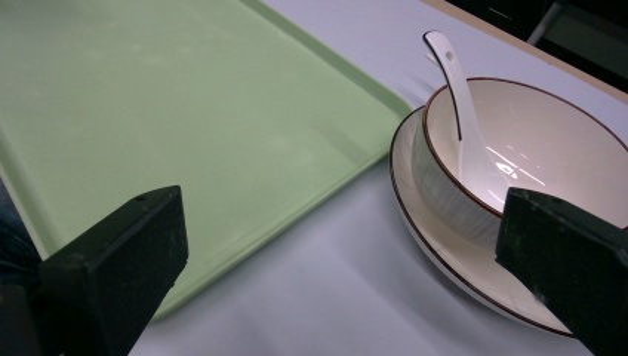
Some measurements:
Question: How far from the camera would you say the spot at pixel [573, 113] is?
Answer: 19.6cm

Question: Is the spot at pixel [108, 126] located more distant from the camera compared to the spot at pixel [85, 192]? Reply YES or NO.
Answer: YES

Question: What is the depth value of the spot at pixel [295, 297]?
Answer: 17.5cm

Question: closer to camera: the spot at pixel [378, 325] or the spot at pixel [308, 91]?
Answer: the spot at pixel [378, 325]

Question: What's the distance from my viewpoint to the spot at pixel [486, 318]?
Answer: 18.3cm

